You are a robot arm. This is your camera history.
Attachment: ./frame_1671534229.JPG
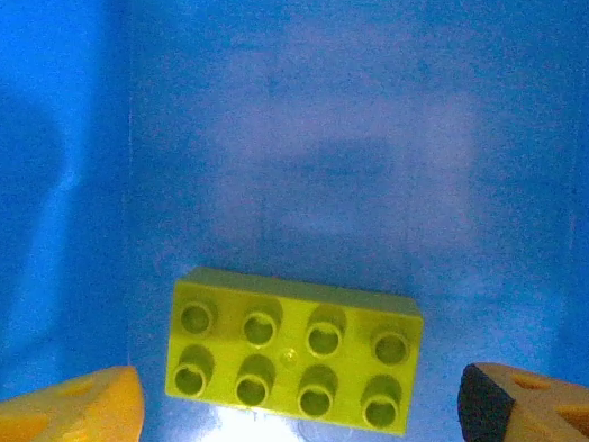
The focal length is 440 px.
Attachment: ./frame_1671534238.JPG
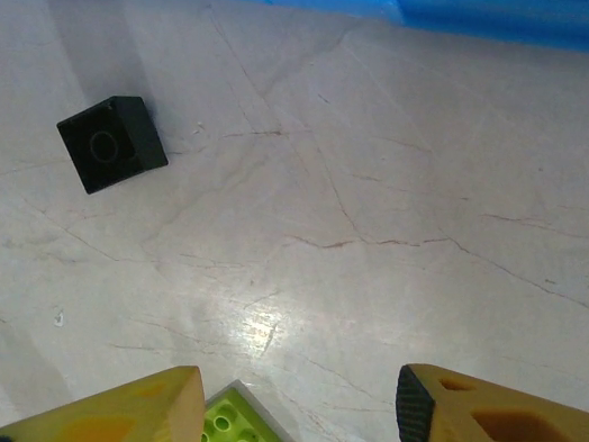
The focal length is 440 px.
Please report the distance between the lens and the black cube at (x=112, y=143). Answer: Its depth is about 180 millimeters.
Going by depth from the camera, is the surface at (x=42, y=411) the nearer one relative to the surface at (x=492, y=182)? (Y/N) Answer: N
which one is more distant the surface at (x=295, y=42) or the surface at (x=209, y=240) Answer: I'd go with the surface at (x=209, y=240).
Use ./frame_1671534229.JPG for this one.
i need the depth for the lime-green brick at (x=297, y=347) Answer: The depth is 117 millimeters.
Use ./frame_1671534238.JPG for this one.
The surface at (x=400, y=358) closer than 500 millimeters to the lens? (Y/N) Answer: Y
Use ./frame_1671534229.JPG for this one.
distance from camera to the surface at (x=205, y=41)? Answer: Maybe 132 millimeters.
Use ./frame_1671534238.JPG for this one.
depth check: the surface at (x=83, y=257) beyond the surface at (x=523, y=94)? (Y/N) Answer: Y
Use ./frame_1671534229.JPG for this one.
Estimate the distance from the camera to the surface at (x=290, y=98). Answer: Looks like 132 millimeters.
